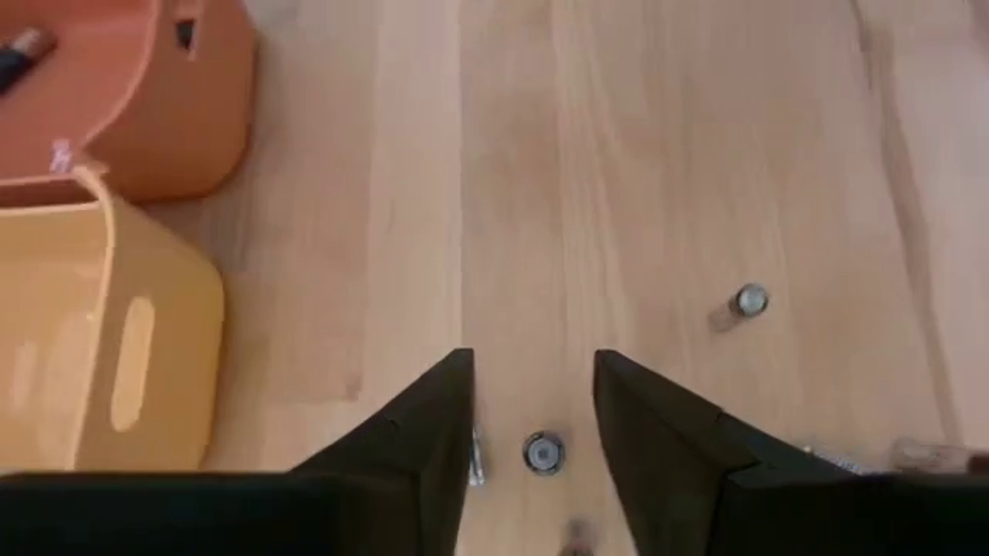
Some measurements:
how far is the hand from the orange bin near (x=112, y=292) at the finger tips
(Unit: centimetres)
15.6 centimeters

